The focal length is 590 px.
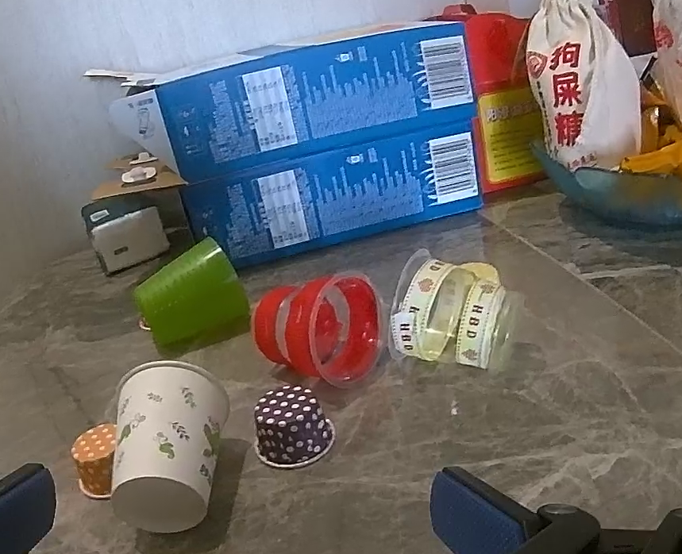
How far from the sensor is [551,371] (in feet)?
1.230

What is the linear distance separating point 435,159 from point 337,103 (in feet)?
0.398

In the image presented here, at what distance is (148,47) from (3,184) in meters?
0.287

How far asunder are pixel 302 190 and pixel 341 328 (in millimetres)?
233

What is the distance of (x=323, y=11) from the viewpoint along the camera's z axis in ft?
2.587

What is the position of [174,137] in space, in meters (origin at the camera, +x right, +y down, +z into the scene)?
(-0.154, -0.135, 0.536)

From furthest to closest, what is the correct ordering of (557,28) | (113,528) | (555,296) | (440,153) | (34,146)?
(34,146)
(440,153)
(557,28)
(555,296)
(113,528)

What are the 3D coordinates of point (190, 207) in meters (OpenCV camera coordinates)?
(-0.148, -0.071, 0.574)

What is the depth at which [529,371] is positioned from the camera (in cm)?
37.9

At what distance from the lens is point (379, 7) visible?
80.6 cm

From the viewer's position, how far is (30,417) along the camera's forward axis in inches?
16.91

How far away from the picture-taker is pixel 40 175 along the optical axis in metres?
0.756

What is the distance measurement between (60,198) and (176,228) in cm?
18.9

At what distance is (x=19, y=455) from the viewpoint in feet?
1.257

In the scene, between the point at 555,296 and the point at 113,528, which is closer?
the point at 113,528

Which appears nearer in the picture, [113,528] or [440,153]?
[113,528]

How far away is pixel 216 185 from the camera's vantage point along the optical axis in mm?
570

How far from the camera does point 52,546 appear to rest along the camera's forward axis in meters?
0.297

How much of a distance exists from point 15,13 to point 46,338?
1.530 ft

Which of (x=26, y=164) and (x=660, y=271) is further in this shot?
(x=26, y=164)

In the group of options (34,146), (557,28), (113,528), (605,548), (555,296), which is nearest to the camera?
(605,548)

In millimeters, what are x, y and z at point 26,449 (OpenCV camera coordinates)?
(-236, 130, 390)

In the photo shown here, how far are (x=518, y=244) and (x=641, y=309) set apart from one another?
0.158 meters
